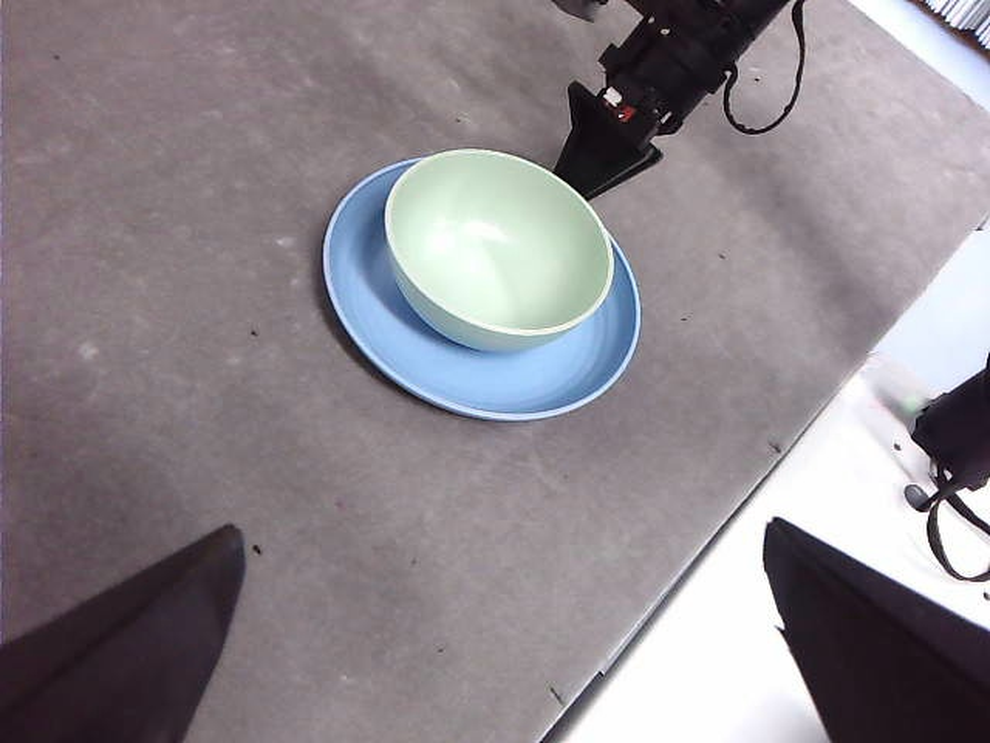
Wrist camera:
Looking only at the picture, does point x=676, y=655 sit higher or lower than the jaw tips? In the picture, point x=676, y=655 appears lower than the jaw tips.
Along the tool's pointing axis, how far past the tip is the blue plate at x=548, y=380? 29.2 cm from the fingertips.
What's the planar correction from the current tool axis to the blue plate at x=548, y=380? Move the gripper 2.4 cm to the right and 8.2 cm down.
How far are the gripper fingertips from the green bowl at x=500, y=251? 35.7 cm away.
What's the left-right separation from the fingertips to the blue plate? 2.4 cm to the right, roughly.
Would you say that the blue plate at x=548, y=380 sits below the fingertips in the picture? No.
